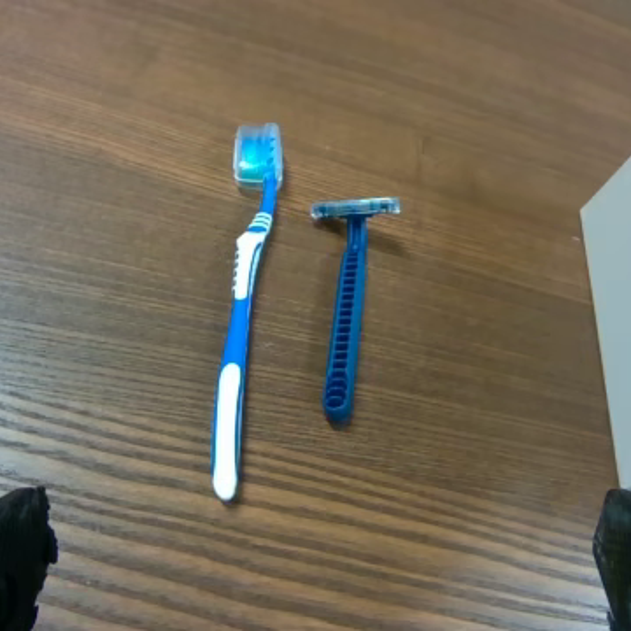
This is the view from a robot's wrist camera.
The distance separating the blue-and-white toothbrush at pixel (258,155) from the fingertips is 22.1 cm.
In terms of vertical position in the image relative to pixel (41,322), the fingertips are further down.
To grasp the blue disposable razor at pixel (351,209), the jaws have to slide right.
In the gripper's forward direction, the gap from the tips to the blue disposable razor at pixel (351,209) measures 20.1 cm.
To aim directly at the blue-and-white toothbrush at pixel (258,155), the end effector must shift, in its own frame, up.
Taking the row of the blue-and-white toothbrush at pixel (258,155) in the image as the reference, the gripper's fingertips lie below it.
